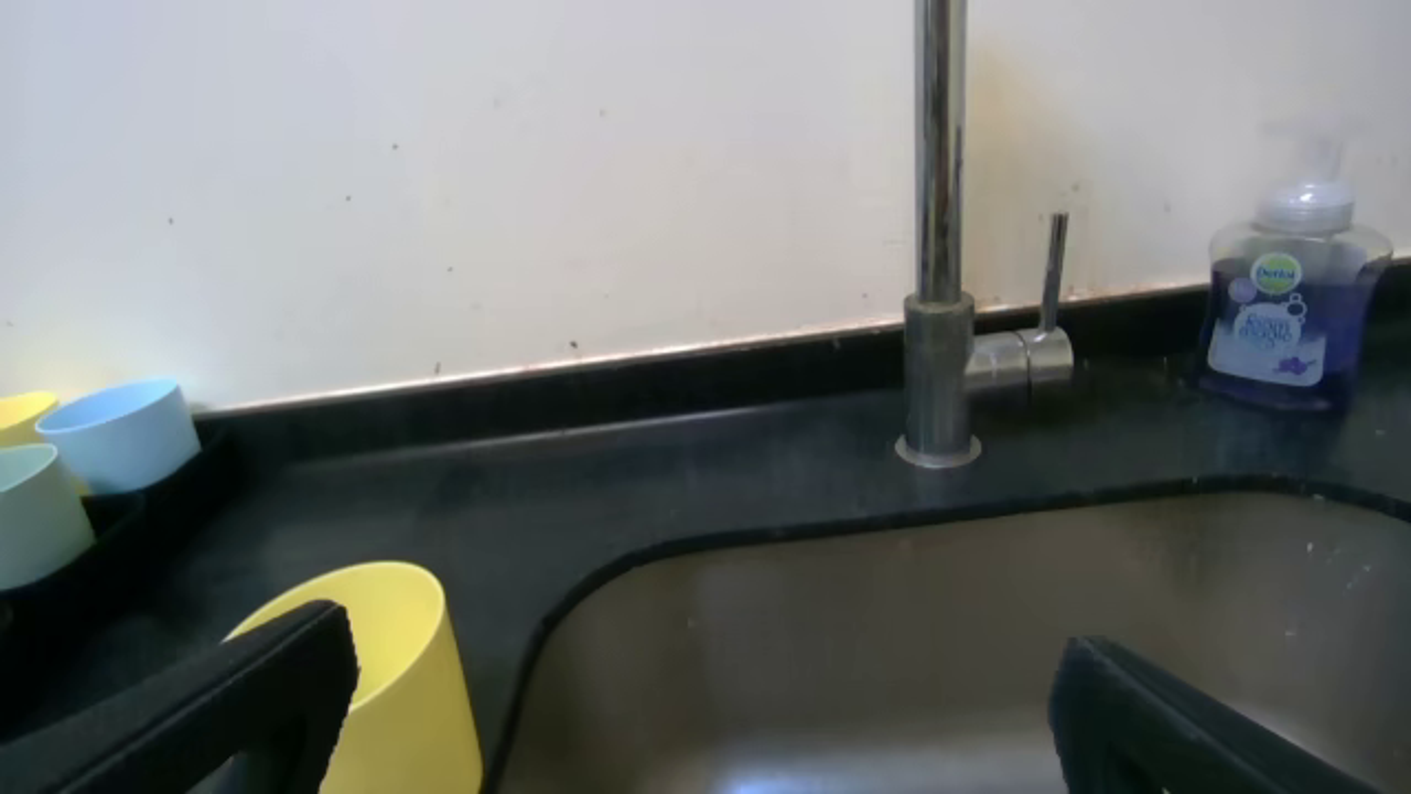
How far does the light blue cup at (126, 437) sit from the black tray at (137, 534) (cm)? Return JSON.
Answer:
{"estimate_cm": 6.6}
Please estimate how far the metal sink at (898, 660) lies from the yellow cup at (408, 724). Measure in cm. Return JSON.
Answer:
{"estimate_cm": 29.3}
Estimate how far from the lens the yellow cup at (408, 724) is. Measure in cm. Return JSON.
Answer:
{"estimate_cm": 22.3}
